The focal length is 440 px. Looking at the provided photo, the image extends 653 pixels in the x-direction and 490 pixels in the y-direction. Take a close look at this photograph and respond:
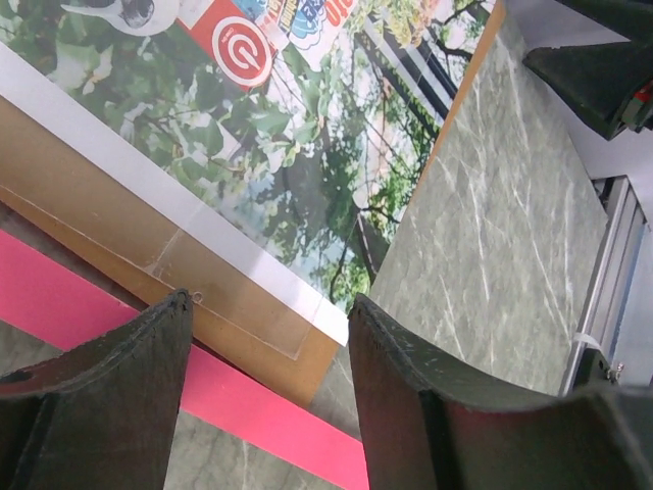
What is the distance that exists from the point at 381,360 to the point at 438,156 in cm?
20.4

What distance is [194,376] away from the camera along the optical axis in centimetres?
15.0

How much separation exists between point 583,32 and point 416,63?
0.200m

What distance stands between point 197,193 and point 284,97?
0.202ft

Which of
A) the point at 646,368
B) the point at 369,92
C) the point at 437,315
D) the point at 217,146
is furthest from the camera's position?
the point at 646,368

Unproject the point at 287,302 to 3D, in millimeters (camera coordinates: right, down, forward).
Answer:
(-18, 25, 193)

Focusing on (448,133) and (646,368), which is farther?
(646,368)

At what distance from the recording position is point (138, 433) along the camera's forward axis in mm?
92

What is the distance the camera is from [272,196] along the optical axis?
0.188 meters

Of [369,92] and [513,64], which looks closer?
[369,92]

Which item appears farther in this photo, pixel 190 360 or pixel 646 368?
pixel 646 368

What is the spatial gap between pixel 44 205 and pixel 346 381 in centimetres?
15.7

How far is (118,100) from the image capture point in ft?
0.480

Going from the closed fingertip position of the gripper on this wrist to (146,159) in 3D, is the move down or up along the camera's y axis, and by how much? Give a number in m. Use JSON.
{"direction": "up", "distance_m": 0.049}

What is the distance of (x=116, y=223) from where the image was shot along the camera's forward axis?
145 millimetres

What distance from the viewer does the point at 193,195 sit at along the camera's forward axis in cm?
16.4

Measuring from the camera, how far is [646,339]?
517 mm

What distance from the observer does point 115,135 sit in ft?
0.478

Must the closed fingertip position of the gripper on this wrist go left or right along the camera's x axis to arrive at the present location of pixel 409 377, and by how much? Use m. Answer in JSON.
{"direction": "right", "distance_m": 0.034}

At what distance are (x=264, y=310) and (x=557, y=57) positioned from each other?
11.76 inches

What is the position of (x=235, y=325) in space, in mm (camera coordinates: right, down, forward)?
(-37, 32, 176)

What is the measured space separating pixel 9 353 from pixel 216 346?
0.070m

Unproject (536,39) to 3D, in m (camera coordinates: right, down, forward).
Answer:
(0.171, -0.169, 0.376)

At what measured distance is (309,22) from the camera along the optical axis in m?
0.204

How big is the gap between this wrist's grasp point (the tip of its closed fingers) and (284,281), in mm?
44

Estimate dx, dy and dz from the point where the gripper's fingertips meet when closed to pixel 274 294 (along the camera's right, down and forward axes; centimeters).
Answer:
(-0.3, 0.3, 4.1)

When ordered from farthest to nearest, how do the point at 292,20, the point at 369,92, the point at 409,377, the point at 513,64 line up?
the point at 513,64 > the point at 369,92 > the point at 292,20 > the point at 409,377
